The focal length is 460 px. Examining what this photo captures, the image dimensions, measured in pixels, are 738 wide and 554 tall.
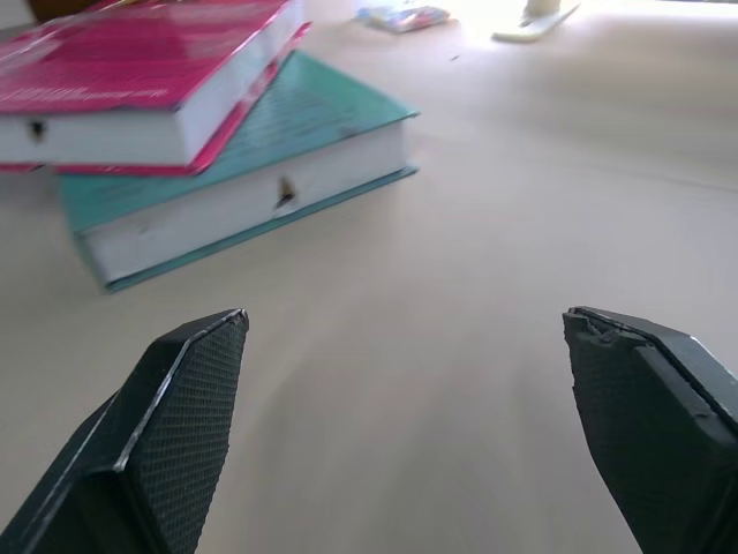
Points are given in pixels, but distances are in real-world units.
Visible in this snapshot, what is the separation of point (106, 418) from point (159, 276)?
13.7cm

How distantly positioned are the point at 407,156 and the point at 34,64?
19.4cm

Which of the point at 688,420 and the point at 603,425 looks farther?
the point at 603,425

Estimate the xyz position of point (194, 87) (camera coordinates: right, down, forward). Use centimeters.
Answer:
(-6.7, -7.6, 18.2)

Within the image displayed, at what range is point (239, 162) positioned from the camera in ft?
0.634

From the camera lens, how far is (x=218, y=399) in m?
0.083

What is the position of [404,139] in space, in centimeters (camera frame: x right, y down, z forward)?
(2.1, -6.8, 22.7)

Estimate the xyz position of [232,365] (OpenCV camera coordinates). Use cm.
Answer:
(-2.6, 1.8, 9.2)

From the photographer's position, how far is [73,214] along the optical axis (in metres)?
0.172

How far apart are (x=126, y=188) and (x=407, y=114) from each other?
0.130 meters

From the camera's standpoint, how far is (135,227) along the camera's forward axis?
178 millimetres

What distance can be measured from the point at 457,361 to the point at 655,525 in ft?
0.241

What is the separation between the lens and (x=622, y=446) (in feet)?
0.244

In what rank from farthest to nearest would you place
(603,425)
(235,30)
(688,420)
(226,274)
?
(235,30), (226,274), (603,425), (688,420)

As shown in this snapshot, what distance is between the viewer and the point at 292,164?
7.96 inches

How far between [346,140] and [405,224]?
0.048 meters

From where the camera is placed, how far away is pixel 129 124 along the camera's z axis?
176 millimetres

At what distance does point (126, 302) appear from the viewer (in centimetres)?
17.7

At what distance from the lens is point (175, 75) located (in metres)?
0.193

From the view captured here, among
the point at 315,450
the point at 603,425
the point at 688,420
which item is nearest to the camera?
the point at 688,420

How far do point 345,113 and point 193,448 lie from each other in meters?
0.188

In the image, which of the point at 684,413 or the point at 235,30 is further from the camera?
the point at 235,30

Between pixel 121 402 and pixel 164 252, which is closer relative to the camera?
pixel 121 402
